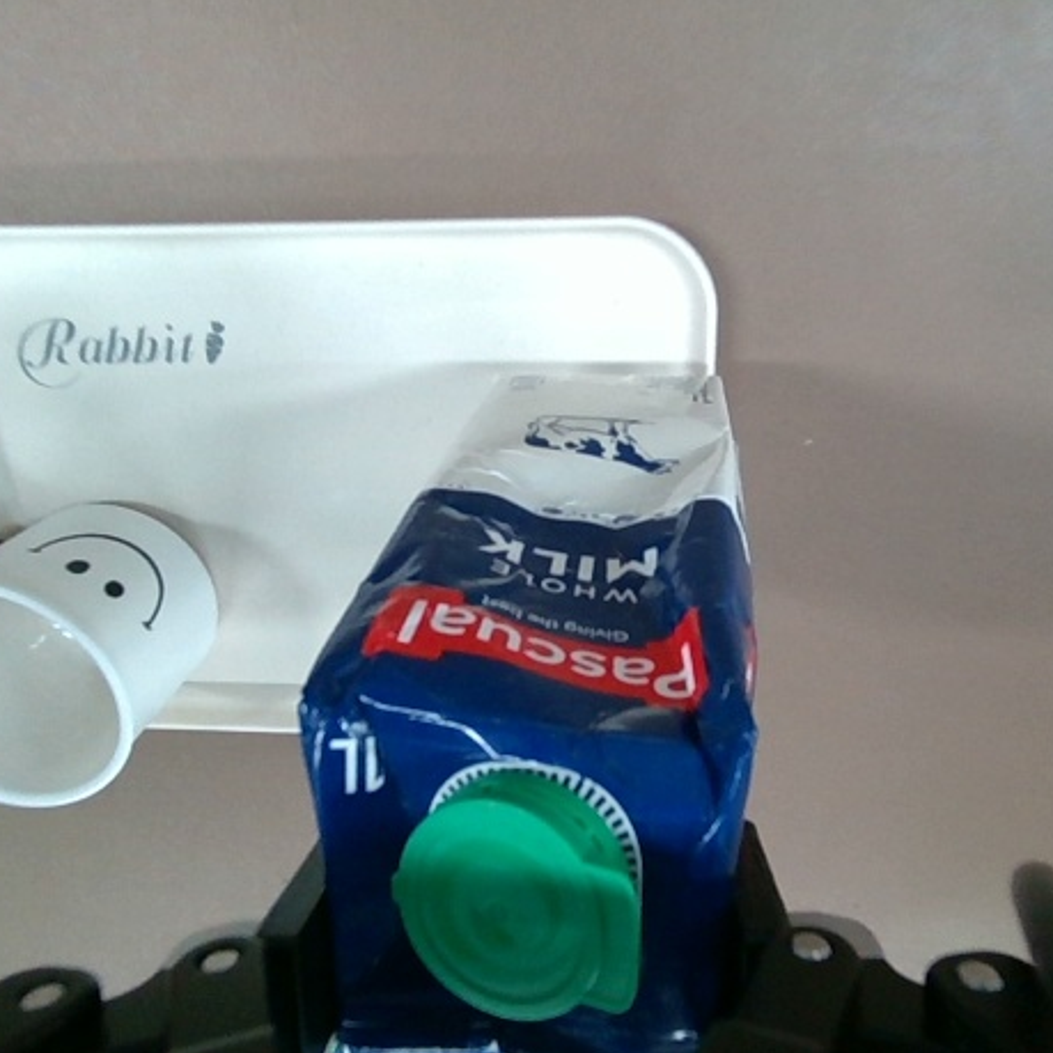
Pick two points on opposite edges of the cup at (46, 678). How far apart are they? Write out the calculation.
Real span: about 10.2 cm
Opposite edges: (23, 532), (66, 802)
Span in pixels = sqrt((66 - 23)^2 + (802 - 532)^2) = 273 px
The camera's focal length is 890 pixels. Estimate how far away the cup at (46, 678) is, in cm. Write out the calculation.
Depth = focal length * real span / span in pixels = 890 * 10.2 / 273 = 33.3 cm
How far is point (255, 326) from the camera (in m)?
0.342
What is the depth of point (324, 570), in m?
0.381
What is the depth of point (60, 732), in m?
0.344
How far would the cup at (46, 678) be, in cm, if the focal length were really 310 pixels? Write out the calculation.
Depth = focal length * real span / span in pixels = 310 * 10.2 / 273 = 11.6 cm
